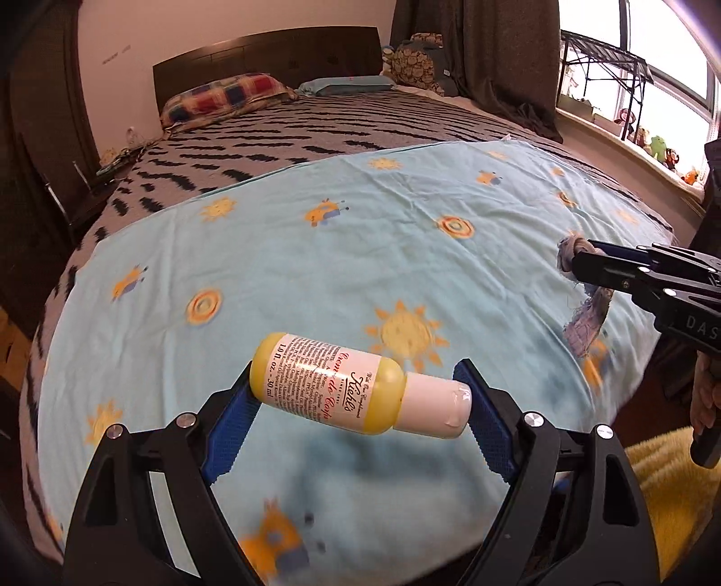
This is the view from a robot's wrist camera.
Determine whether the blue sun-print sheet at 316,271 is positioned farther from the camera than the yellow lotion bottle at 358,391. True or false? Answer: True
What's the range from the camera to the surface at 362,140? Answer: 56.1 centimetres
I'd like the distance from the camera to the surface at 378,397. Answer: 8.6 centimetres
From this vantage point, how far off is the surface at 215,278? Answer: 26.9 centimetres
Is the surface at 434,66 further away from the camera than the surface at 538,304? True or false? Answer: True
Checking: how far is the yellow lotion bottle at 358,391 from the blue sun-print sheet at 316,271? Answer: 19.6 centimetres
